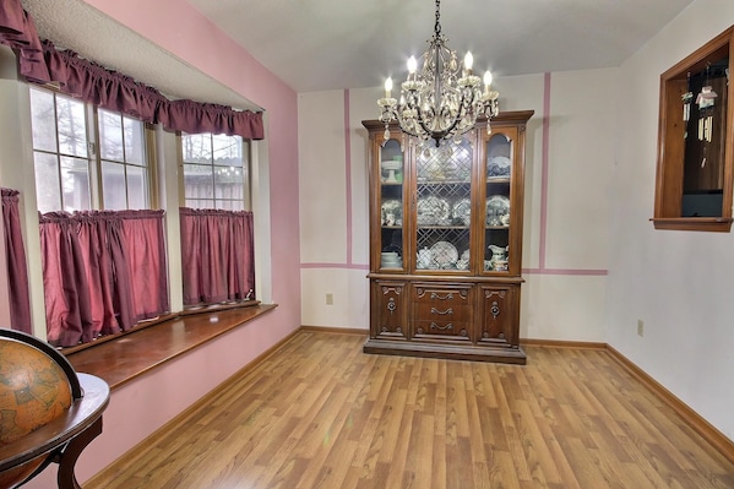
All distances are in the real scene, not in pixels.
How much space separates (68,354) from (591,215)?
4.15 metres

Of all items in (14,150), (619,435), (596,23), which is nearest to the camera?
(14,150)

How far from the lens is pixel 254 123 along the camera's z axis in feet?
10.2

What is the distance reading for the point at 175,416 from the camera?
222 cm

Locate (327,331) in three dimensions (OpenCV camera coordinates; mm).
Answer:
(-435, 958, 3982)

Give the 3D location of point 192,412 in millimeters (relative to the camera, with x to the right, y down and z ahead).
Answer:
(-1135, 1094, 2349)

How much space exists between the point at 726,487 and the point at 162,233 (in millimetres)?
3635

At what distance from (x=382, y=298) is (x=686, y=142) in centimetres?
256

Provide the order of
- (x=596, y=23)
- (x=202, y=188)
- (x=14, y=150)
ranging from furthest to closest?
(x=202, y=188) → (x=596, y=23) → (x=14, y=150)

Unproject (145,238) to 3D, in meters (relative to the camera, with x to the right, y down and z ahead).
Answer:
(-1.64, -0.04, 2.64)

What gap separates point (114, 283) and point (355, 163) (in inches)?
93.7

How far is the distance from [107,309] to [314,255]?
2.00 meters

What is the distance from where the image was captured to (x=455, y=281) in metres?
3.25

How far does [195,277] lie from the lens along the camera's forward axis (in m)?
3.02

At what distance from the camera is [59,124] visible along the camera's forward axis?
6.96 ft

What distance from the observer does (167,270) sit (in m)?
2.84

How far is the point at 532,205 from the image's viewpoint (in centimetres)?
349

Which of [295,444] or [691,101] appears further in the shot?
[691,101]

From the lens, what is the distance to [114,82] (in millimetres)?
2280

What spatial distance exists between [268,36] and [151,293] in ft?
6.87

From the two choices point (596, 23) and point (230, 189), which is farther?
point (230, 189)

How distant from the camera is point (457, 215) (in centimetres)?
334

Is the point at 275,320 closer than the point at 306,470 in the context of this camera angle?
No
